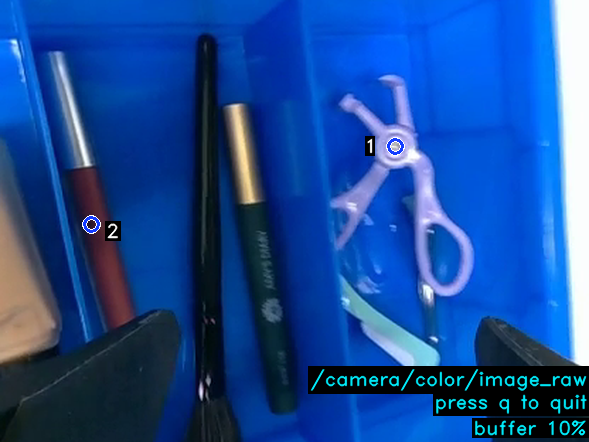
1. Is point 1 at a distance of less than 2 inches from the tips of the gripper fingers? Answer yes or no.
No.
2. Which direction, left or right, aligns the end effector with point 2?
Left.
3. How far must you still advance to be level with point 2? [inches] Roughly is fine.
2 inches.
